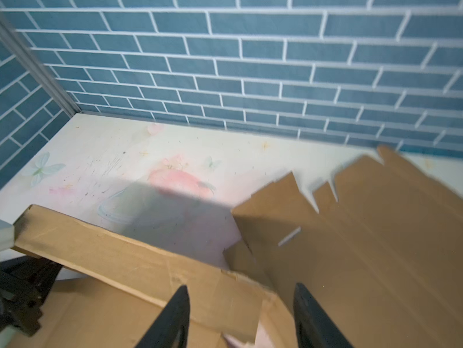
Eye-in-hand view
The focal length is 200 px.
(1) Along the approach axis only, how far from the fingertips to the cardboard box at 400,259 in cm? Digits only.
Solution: 19.1
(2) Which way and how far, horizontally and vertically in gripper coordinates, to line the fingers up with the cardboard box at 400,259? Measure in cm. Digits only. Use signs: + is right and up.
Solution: (29.3, -18.5)
